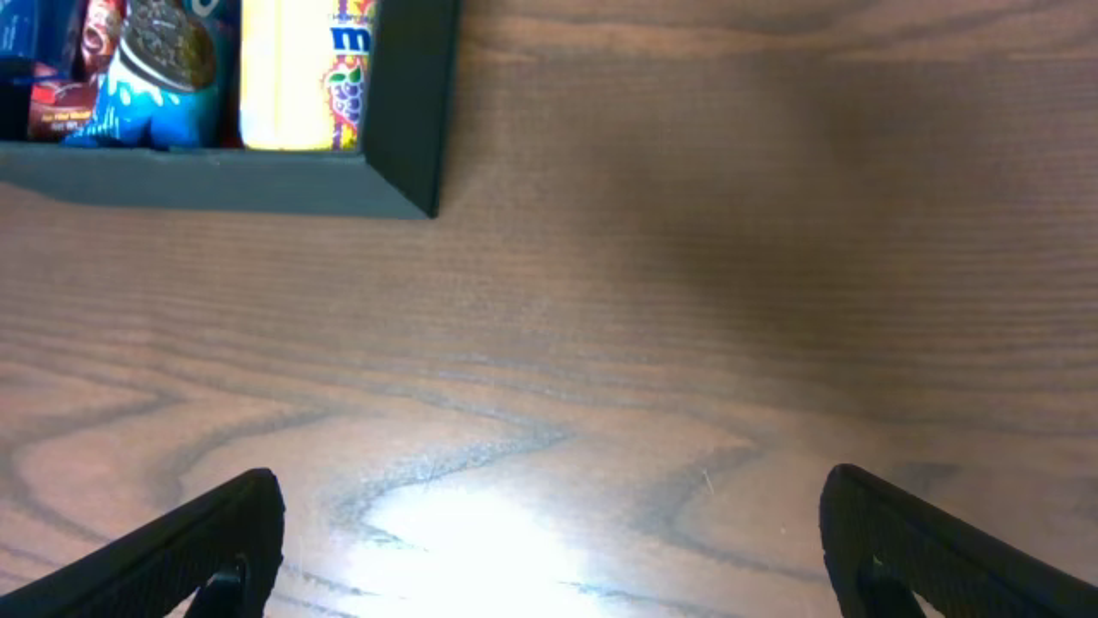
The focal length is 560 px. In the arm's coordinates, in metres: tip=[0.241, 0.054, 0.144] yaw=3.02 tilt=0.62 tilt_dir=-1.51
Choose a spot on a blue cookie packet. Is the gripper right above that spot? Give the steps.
Blue cookie packet: pixel (168, 71)
Where the gripper would land: (589, 446)
Offset right in the picture ≈ -0.159 m
Offset up in the picture ≈ 0.146 m
Picture right, in the arm's axes = (cos(yaw), sin(yaw)) = (cos(3.02), sin(3.02)) = (-0.993, 0.121)
Picture up, in the arm's axes = (-sin(yaw), cos(yaw)) = (-0.121, -0.993)
Move = offset right × picture right + offset up × picture up = -0.159 × (-0.993, 0.121) + 0.146 × (-0.121, -0.993) = (0.140, -0.164) m
Goal = tip + move = (0.241, 0.054) + (0.140, -0.164) = (0.381, -0.110) m
Length of the move = √(0.140² + (-0.164)²) = 0.216 m
Lined up (within 0.02 m)? 0.216 ≥ 0.02, so no
